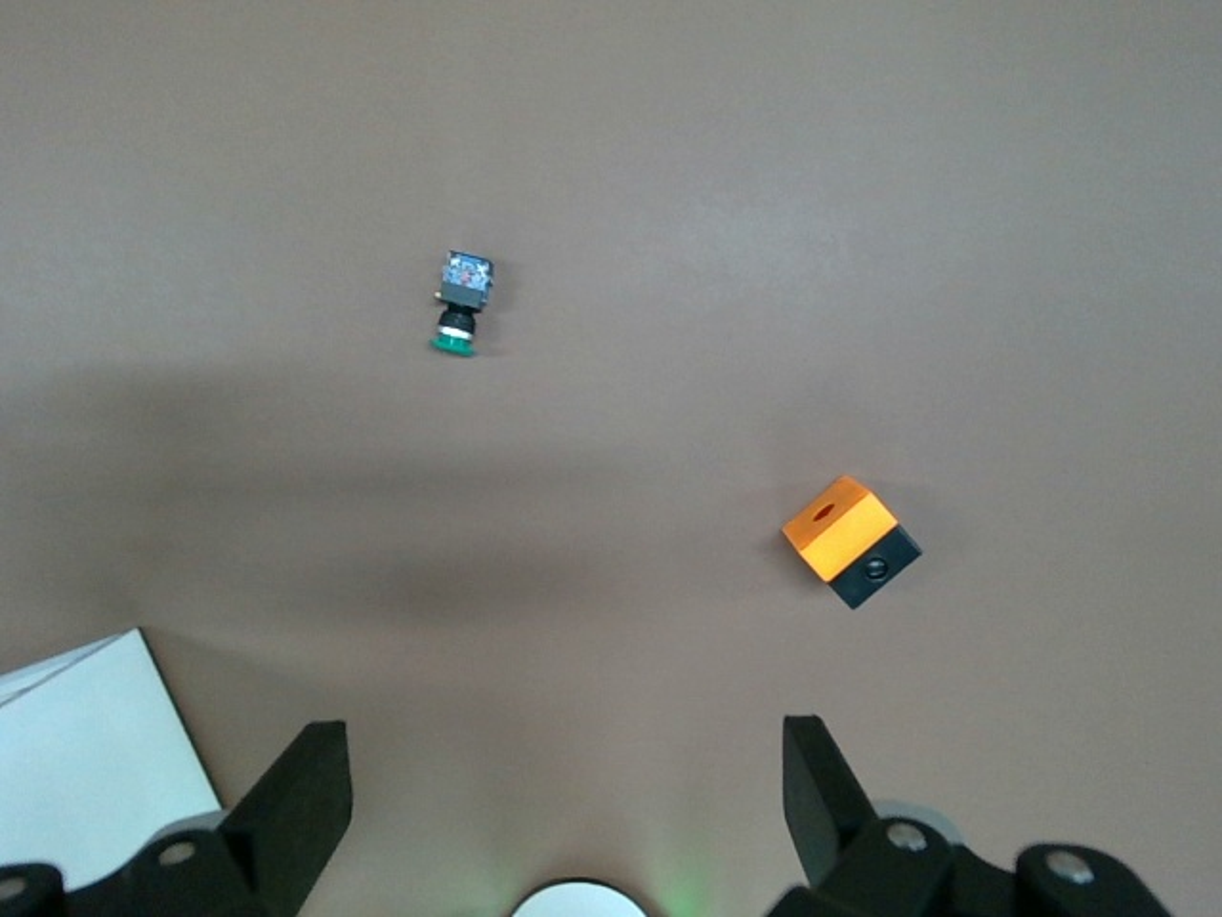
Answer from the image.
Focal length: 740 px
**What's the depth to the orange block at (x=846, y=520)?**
562 mm

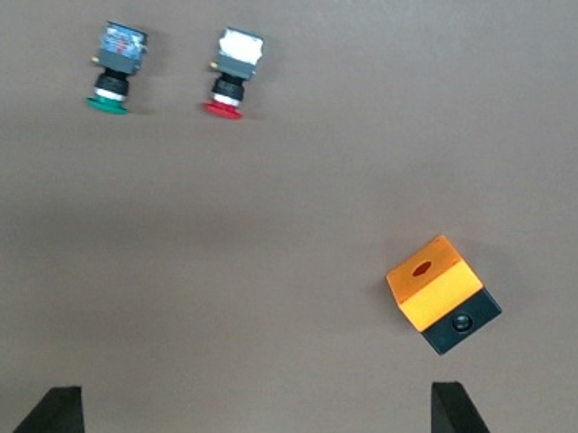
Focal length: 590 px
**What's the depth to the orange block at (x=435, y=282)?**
526 mm

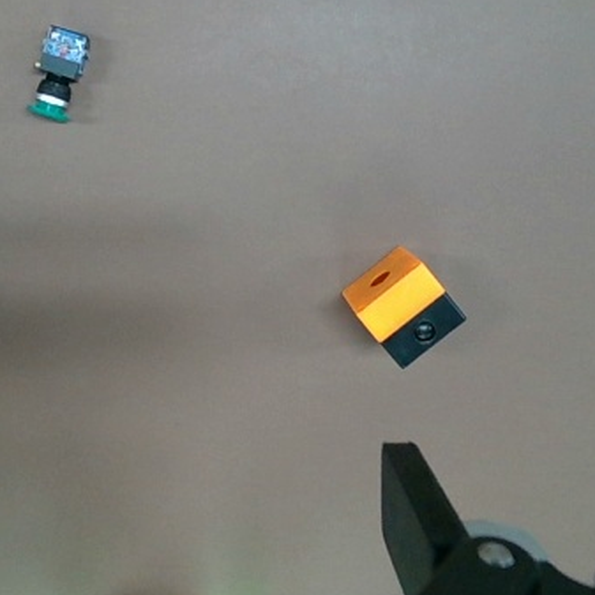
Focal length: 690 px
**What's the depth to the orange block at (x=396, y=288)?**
576 mm

